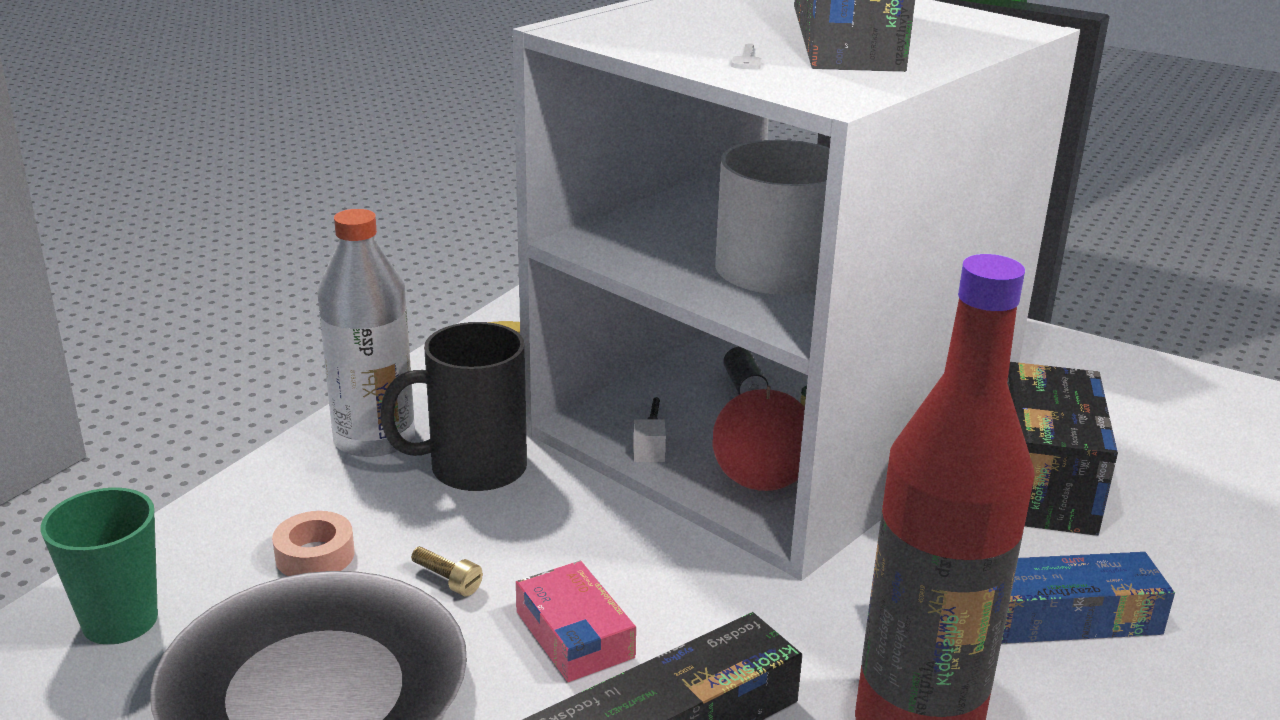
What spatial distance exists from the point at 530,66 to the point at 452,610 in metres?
0.38

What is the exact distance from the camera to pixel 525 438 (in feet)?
3.32

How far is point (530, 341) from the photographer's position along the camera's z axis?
102.4cm

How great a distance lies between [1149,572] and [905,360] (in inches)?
8.31

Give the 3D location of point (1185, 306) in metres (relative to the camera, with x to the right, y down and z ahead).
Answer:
(1.278, -0.125, 3.089)

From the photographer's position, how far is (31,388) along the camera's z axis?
2280 mm

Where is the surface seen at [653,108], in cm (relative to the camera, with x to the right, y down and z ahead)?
(1.1, -19.8, 103.9)

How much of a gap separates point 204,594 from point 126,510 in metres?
0.08

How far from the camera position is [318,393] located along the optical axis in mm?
2652

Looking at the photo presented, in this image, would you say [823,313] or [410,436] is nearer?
[823,313]

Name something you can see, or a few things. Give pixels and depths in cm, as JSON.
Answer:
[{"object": "mug", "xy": [771, 215], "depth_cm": 89.1}, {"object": "box", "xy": [1065, 445], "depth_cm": 93.4}]

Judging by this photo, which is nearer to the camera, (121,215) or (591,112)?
(591,112)

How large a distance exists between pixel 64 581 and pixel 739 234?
0.49 metres

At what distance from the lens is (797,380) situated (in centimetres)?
113.4

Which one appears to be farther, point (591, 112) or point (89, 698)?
point (591, 112)

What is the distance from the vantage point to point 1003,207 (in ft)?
3.12

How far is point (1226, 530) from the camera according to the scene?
97.3cm

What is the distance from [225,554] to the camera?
0.92 meters
